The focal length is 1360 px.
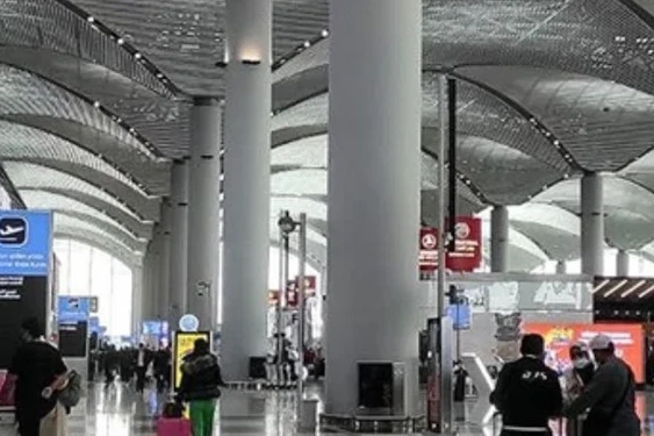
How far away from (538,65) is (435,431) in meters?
31.3

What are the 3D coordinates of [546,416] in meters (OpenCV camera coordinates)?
(1.41, 1.28, 8.65)

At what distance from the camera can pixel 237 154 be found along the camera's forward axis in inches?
1344

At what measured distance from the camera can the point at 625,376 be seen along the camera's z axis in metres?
9.29

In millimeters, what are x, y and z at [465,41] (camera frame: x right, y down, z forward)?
(4820, -6150, 47176)

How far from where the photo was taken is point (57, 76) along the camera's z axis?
5342 cm

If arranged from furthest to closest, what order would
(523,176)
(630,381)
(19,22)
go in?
(523,176) > (19,22) > (630,381)

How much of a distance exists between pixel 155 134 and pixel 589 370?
50.6 metres

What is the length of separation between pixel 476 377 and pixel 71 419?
721cm

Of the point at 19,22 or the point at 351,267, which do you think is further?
the point at 19,22

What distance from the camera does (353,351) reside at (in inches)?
792

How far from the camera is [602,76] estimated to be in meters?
48.5

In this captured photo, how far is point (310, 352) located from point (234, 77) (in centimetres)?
2610

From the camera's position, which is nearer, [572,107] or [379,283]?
[379,283]

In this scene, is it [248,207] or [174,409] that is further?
[248,207]

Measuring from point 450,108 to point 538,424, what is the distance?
22.3 metres

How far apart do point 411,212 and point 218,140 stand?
30.0 meters

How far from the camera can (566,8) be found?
137 feet

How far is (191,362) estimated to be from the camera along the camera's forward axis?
14128mm

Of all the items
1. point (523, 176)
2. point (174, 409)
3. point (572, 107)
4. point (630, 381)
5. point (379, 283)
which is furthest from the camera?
point (523, 176)

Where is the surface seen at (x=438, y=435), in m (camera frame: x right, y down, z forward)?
(1.61, 3.13, 19.49)

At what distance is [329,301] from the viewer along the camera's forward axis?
20.4 meters

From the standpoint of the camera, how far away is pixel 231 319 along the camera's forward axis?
34625mm
